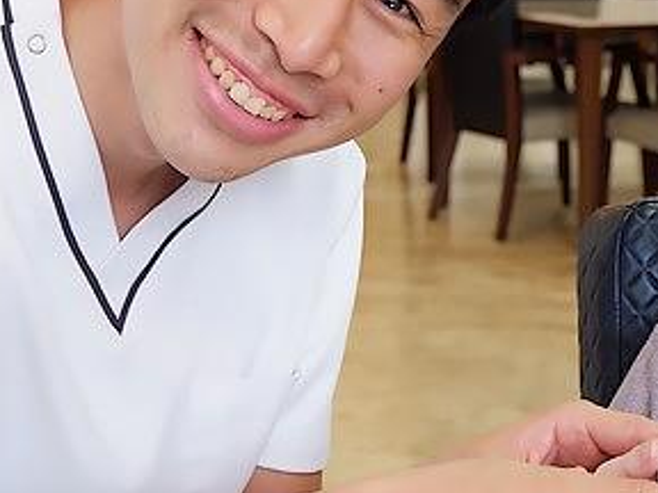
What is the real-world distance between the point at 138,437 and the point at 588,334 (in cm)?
53

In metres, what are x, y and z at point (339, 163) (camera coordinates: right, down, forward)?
(0.01, -0.08, 1.55)

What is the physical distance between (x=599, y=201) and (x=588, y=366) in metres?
4.55

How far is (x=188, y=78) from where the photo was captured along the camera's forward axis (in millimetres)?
1236

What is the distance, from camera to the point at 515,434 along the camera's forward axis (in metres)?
1.34

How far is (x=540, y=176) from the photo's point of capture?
25.4ft

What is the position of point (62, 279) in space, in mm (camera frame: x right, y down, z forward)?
(-205, 25, 1342)

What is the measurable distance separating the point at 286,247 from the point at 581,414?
0.31m

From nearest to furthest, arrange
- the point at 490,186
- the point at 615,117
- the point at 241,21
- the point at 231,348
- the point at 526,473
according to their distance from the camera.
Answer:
the point at 526,473
the point at 241,21
the point at 231,348
the point at 615,117
the point at 490,186

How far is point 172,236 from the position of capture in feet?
4.59

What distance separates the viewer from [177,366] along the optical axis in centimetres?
141

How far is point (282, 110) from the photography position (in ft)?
4.04

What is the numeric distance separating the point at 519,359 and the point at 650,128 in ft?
5.31

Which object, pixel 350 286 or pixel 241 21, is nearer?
pixel 241 21

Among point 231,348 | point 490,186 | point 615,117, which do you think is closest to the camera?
point 231,348

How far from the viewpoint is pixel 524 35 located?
22.1 feet

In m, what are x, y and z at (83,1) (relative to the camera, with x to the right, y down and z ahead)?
(-0.19, -0.20, 1.37)

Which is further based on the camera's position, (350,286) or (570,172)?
(570,172)

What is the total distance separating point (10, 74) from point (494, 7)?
0.40 m

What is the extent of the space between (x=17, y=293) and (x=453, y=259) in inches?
186

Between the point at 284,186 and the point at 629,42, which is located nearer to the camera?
the point at 284,186

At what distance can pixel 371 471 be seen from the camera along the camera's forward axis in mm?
3738

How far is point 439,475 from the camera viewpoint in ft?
3.39
